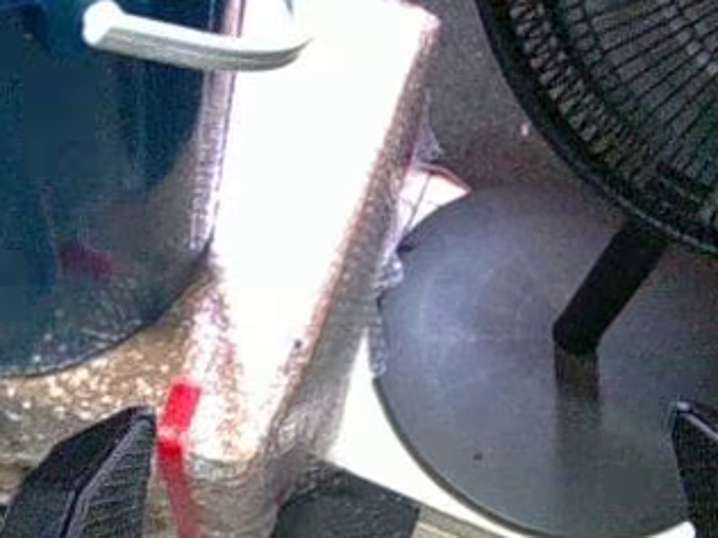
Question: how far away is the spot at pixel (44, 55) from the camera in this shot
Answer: around 10.5 inches

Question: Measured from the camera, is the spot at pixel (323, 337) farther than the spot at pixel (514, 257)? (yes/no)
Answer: no

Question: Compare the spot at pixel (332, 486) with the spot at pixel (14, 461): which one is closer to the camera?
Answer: the spot at pixel (14, 461)

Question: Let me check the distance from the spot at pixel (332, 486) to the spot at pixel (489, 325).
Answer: around 7.6 inches

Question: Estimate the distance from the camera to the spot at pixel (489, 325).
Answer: around 31.2 inches

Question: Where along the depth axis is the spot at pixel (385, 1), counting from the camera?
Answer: around 27.4 inches

